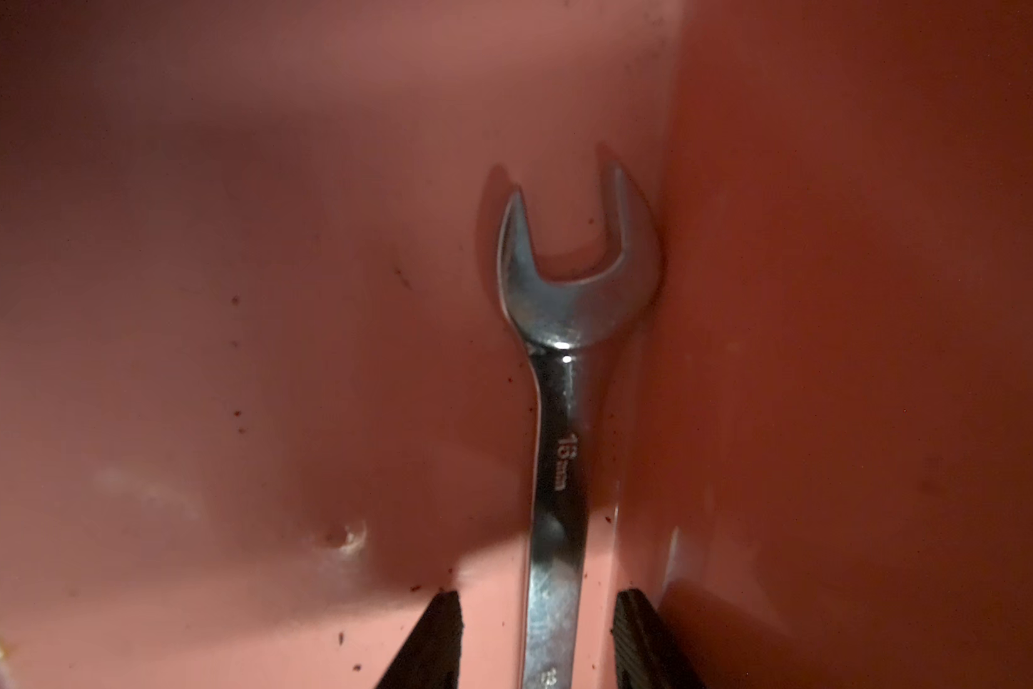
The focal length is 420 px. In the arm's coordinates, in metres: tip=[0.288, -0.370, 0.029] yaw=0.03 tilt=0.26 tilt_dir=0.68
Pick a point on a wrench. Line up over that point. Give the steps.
Wrench: pixel (555, 469)
Going straight down, the gripper lands at: (531, 582)
Gap right in the picture ≈ 0.006 m
Gap up in the picture ≈ 0.029 m
Picture right, in the arm's axes = (cos(yaw), sin(yaw)) = (cos(0.03), sin(0.03)) = (1.000, 0.030)
Picture up, in the arm's axes = (-sin(yaw), cos(yaw)) = (-0.030, 1.000)
Move = gap right * picture right + gap up * picture up = 0.006 * (1.000, 0.030) + 0.029 * (-0.030, 1.000) = (0.005, 0.029) m
New position = tip + move = (0.288, -0.370) + (0.005, 0.029) = (0.293, -0.341) m
Distance to move = sqrt(0.005^2 + 0.029^2) = 0.029 m
Already lined up (within 0.02 m)? 0.029 >= 0.02, so no
